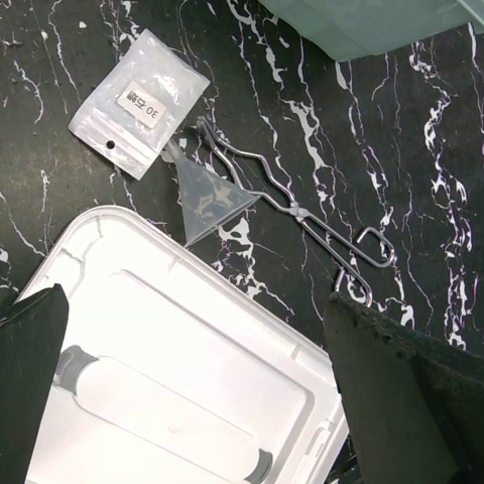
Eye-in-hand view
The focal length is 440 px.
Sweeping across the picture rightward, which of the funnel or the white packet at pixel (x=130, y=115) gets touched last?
The funnel.
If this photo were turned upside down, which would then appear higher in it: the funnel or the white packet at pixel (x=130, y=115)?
The funnel.
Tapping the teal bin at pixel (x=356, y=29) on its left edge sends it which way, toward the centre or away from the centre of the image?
Away from the centre.
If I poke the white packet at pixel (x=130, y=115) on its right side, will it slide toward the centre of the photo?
No.
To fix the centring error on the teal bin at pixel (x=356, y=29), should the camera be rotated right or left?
Right.
